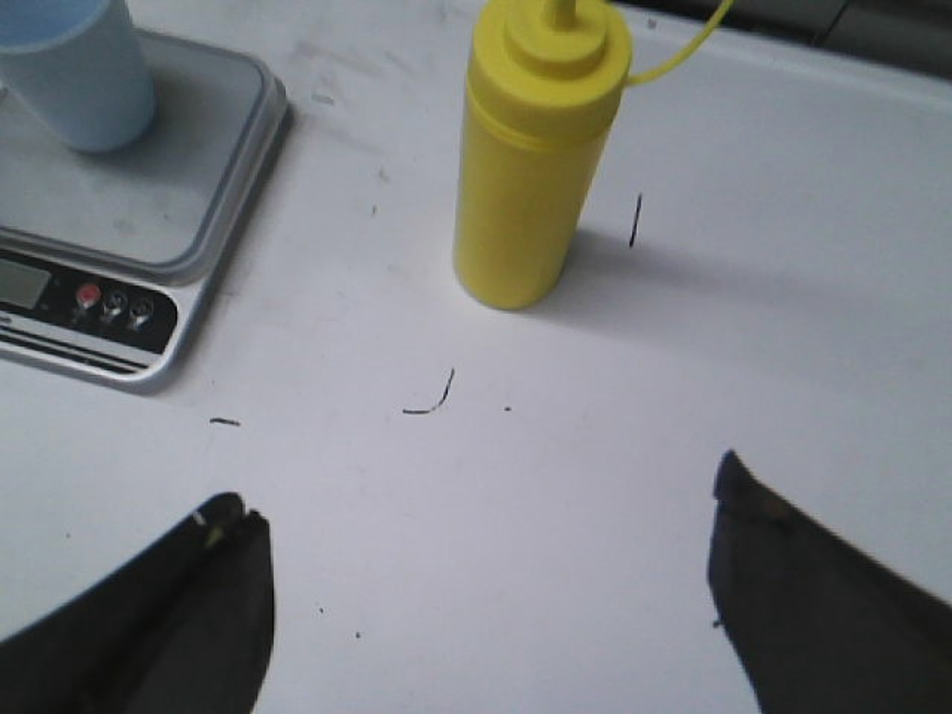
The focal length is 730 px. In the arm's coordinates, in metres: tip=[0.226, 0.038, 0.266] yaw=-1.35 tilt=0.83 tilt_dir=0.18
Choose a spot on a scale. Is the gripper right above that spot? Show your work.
Scale: at (116, 238)
Going straight down, the gripper lands at: (464, 655)
Offset right in the image ≈ -0.176 m
Offset up in the image ≈ 0.194 m
Image right, in the arm's axes = (cos(yaw), sin(yaw)) = (cos(-1.35), sin(-1.35)) = (0.219, -0.976)
Image up, in the arm's axes = (-sin(yaw), cos(yaw)) = (0.976, 0.219)
Move = offset right × image right + offset up × image up = -0.176 × (0.219, -0.976) + 0.194 × (0.976, 0.219) = (0.151, 0.214) m
New position = tip + move = (0.226, 0.038) + (0.151, 0.214) = (0.377, 0.252) m
Distance to move = √(0.151² + 0.214²) = 0.262 m
Lined up (within 0.02 m)? 0.262 ≥ 0.02, so no
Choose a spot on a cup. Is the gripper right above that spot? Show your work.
Cup: at (70, 52)
Going straight down, the gripper lands at: (464, 655)
Offset right in the image ≈ -0.172 m
Offset up in the image ≈ 0.234 m
Image right, in the arm's axes = (cos(yaw), sin(yaw)) = (cos(-1.35), sin(-1.35)) = (0.219, -0.976)
Image up, in the arm's axes = (-sin(yaw), cos(yaw)) = (0.976, 0.219)
Move = offset right × image right + offset up × image up = -0.172 × (0.219, -0.976) + 0.234 × (0.976, 0.219) = (0.191, 0.219) m
New position = tip + move = (0.226, 0.038) + (0.191, 0.219) = (0.417, 0.257) m
Distance to move = √(0.191² + 0.219²) = 0.291 m
Lined up (within 0.02 m)? 0.291 ≥ 0.02, so no
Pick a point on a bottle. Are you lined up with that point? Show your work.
Bottle: at (551, 60)
Going straight down, the gripper lands at: (464, 655)
Offset right in the image ≈ 0.030 m
Offset up in the image ≈ 0.182 m
Image right, in the arm's axes = (cos(yaw), sin(yaw)) = (cos(-1.35), sin(-1.35)) = (0.219, -0.976)
Image up, in the arm's axes = (-sin(yaw), cos(yaw)) = (0.976, 0.219)
Move = offset right × image right + offset up × image up = 0.030 × (0.219, -0.976) + 0.182 × (0.976, 0.219) = (0.184, 0.011) m
New position = tip + move = (0.226, 0.038) + (0.184, 0.011) = (0.410, 0.049) m
Distance to move = √(0.184² + 0.011²) = 0.184 m
Lined up (within 0.02 m)? 0.184 ≥ 0.02, so no
